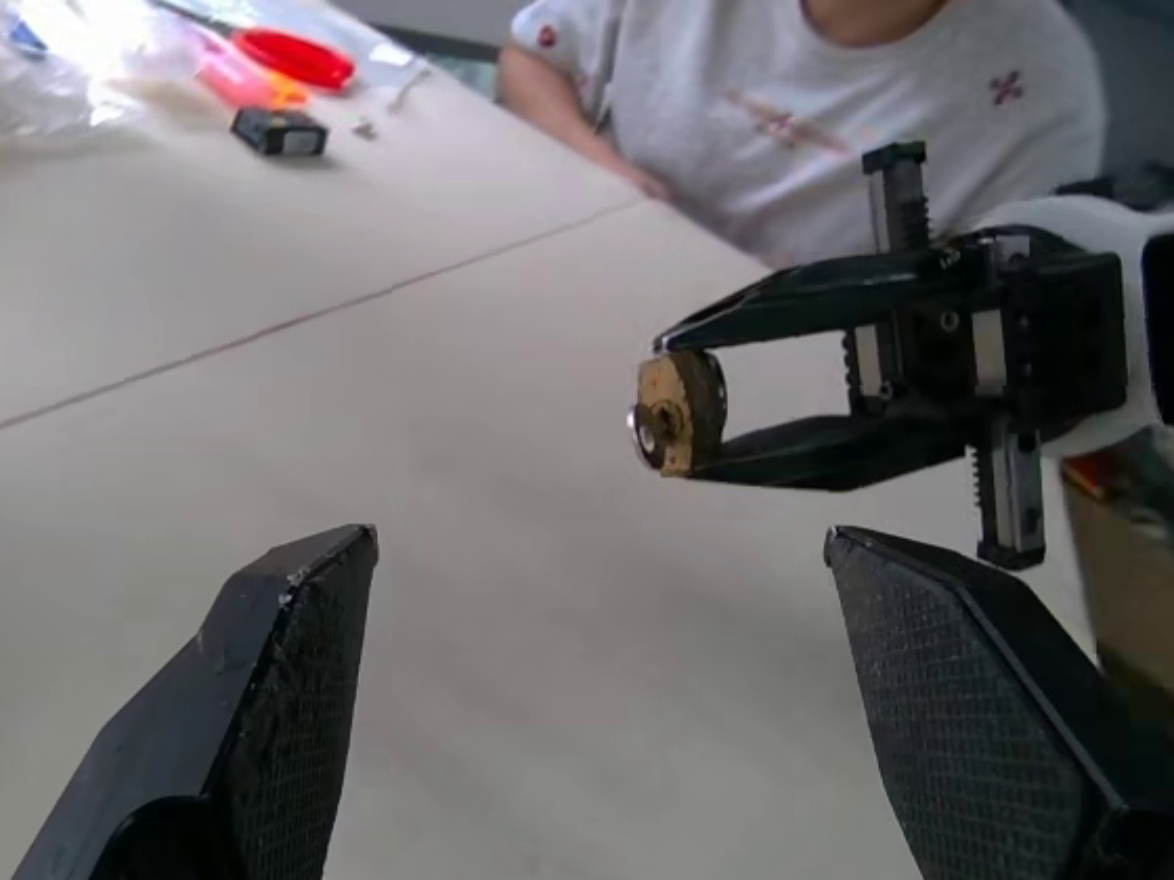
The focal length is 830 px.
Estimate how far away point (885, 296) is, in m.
0.190
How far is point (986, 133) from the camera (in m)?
0.681
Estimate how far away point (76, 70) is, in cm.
41.0
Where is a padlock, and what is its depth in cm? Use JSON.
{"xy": [676, 413], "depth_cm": 17.7}
